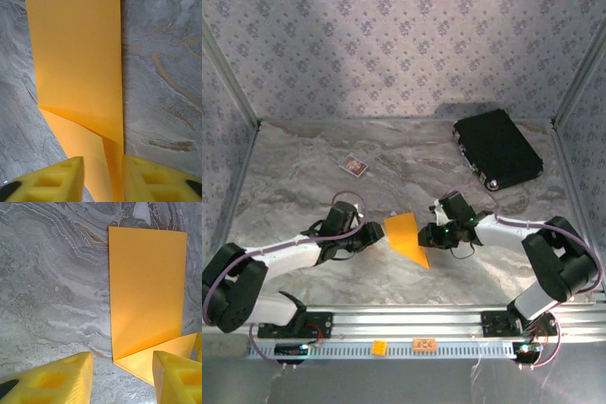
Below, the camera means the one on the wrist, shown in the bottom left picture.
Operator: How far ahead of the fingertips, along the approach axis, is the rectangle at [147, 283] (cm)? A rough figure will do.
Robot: About 8 cm.
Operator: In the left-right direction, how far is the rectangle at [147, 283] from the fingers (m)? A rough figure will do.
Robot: 0.02 m to the right.
